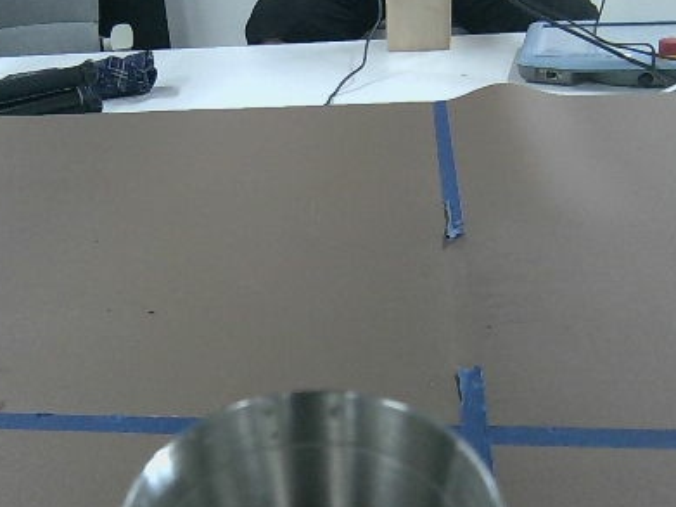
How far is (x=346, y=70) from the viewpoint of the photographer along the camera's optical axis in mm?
1156

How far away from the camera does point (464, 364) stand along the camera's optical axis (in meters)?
0.328

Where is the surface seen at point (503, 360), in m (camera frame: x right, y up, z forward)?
(0.067, -0.044, 0.330)

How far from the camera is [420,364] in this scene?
1.081 ft

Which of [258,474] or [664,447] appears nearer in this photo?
[258,474]

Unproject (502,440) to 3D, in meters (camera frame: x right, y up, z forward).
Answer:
(0.058, -0.066, 0.287)

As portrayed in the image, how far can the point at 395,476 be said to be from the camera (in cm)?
12.2

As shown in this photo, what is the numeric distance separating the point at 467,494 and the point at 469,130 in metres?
0.490

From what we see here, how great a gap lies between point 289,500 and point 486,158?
0.429 metres

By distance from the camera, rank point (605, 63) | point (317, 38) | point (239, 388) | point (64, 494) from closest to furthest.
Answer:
1. point (64, 494)
2. point (239, 388)
3. point (605, 63)
4. point (317, 38)

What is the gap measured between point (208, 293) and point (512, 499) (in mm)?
186

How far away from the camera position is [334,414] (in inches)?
4.81

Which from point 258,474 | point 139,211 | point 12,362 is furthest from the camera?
point 139,211

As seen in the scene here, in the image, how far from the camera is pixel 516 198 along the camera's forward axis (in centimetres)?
47.3

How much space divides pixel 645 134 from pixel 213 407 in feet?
1.248

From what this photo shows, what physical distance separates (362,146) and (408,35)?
2.301 feet

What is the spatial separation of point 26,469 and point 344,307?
15.7 centimetres

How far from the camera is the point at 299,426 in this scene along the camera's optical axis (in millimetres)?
123

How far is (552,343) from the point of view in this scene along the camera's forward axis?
1.115 ft

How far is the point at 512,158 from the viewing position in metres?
0.528

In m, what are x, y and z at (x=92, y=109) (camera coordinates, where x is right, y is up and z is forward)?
(-0.310, 0.182, 1.005)

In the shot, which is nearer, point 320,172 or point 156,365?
point 156,365

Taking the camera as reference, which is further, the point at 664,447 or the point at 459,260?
the point at 459,260
